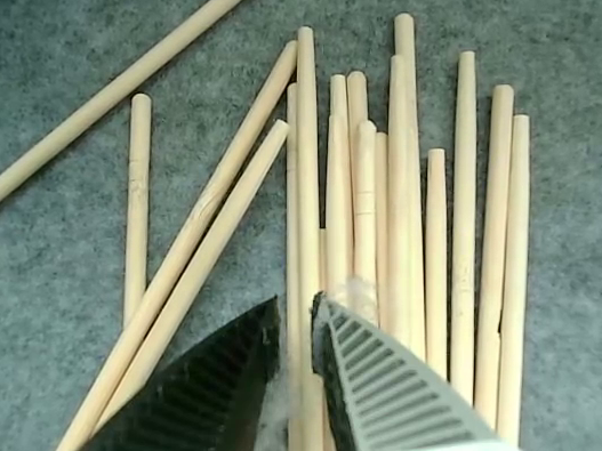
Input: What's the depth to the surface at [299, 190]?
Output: around 13.5 centimeters
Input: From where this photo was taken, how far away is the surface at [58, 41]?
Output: around 14.8 centimeters
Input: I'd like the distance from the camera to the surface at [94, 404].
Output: around 13.1 centimeters
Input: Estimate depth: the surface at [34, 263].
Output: around 14.1 centimeters
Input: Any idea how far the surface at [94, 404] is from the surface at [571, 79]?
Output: around 15.2 centimeters
